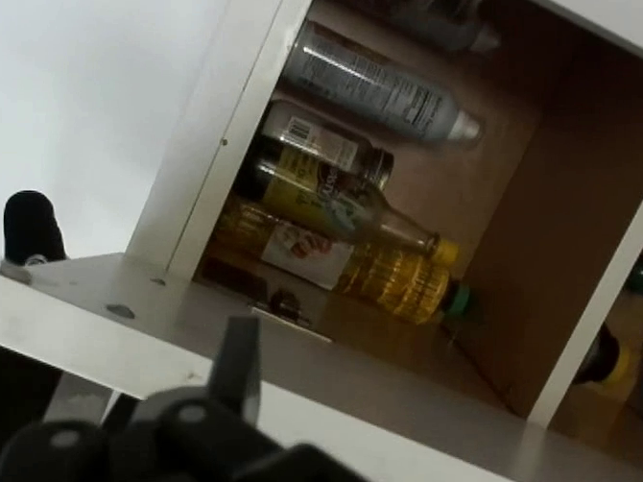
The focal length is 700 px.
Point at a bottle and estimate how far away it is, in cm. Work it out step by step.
Location: (332, 67)
Opposite edges: (373, 119), (397, 66)
Apparent size = sqrt((397 - 373)**2 + (119 - 66)**2) = 58 px
Physical size ~ 5.1 cm
Depth = focal length * physical size / apparent size = 700 * 5.1 / 58 = 61.6 cm
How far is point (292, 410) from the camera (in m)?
0.210
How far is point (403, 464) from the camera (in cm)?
21.7
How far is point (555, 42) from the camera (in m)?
0.747
